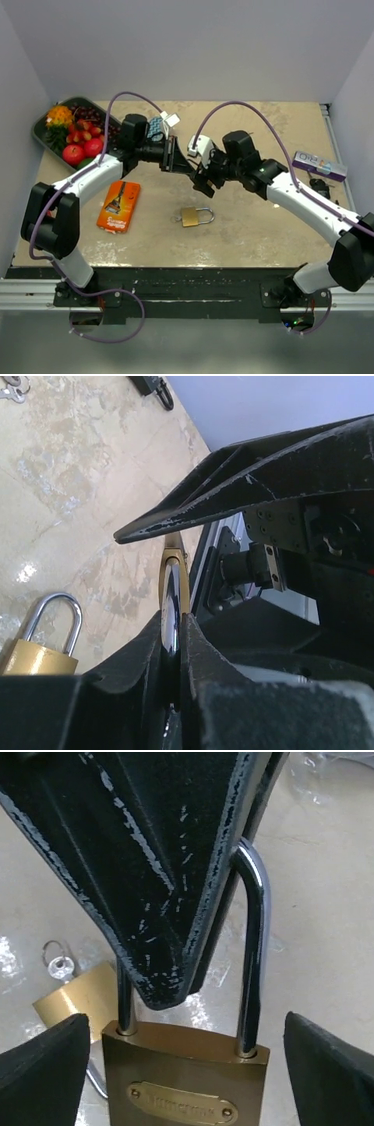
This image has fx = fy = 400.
fingertip approach distance the small silver key at pixel (59, 965) - 126 millimetres.
the small silver key at pixel (59, 965) L/R of the gripper - Left.
